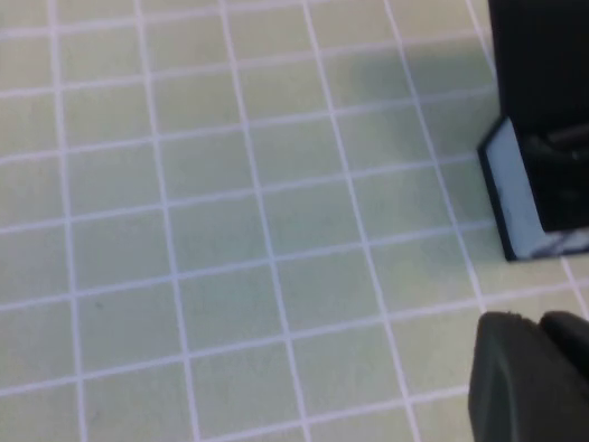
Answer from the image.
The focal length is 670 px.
- I want to know how far the point at [459, 419] is from the point at [398, 416]. In mm, please. Return JSON.
- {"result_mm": 28}
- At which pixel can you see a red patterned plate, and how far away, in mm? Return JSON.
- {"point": null, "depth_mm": null}
- depth of the case
In mm, please. Return JSON.
- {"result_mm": 336}
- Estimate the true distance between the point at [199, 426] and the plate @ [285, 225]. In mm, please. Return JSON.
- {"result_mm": null}
